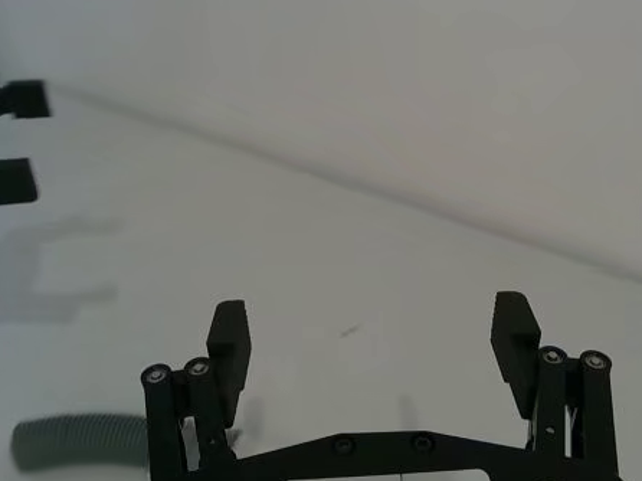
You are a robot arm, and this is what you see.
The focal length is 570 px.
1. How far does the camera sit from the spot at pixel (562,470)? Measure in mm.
109
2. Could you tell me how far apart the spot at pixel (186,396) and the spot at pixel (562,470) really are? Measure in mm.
91
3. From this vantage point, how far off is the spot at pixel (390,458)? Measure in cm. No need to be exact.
11
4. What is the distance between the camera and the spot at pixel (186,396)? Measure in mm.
147
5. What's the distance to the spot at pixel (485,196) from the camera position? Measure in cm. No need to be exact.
43
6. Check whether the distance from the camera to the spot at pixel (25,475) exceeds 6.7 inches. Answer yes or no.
yes
